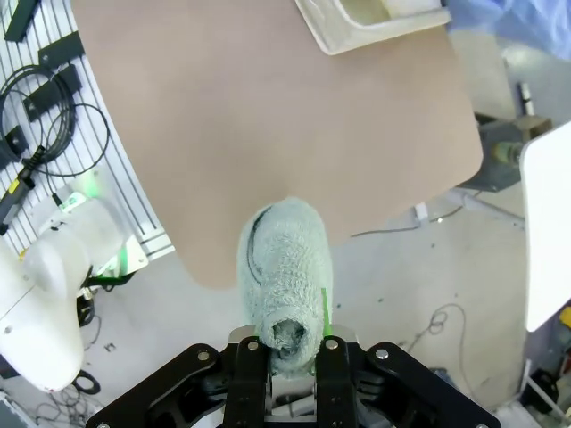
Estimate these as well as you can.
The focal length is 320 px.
the grey-green cone-shaped terry towel near <285, 267> → the spot at <409, 144> length: 0.467 metres
farther target (the spot at <491, 65>, the grey-green cone-shaped terry towel near <285, 267>): the spot at <491, 65>
d(the spot at <248, 176>, the spot at <98, 309>): 1.457 metres
depth to the spot at <166, 290>: 1.503 metres
the spot at <459, 70>/the spot at <98, 309> closer to camera: the spot at <459, 70>
deeper of the spot at <150, 364> and the spot at <409, 144>: the spot at <150, 364>
